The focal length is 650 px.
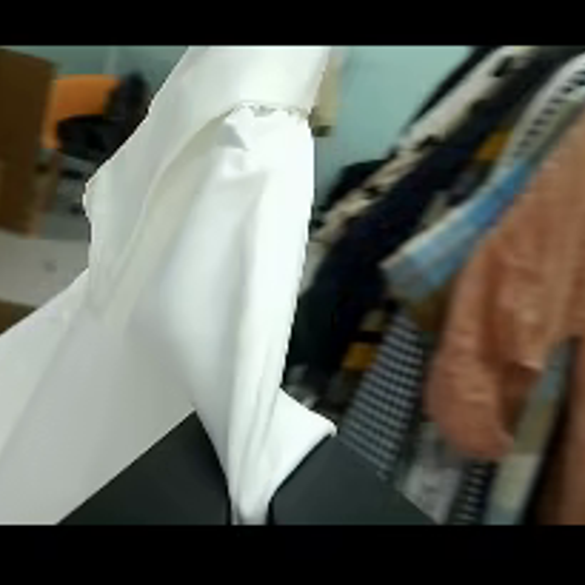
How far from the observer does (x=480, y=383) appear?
1.033 meters

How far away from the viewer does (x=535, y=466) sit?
4.114 ft

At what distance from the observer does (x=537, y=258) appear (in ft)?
3.151

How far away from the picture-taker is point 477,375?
3.374 ft
